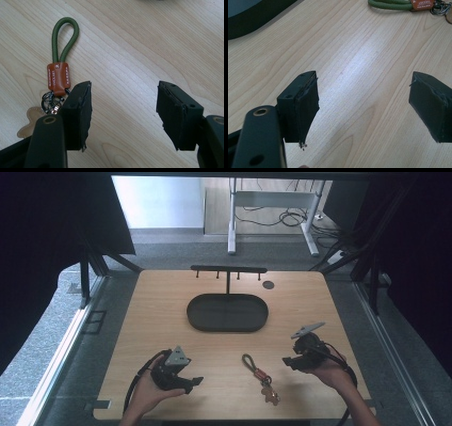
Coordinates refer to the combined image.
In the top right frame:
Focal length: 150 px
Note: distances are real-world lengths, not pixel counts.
Query: Work out how far point (316, 14) is from point (288, 42).
Result: 6.2 centimetres
Query: In this picture, how far from the camera is point (263, 78)?
Result: 18.8 centimetres
Query: what is distance of point (392, 152) to the camera
Result: 14.9 centimetres
Query: What's the distance to point (280, 8) from the camera position?
Result: 22.7 centimetres
Query: So how far away from us is point (288, 42) in this picture?
Result: 20.7 centimetres
Query: From where this photo was taken, how far away is point (334, 68)?
Result: 18.9 centimetres
Query: Looking at this photo, what's the depth of point (254, 7)?
Result: 19.8 centimetres
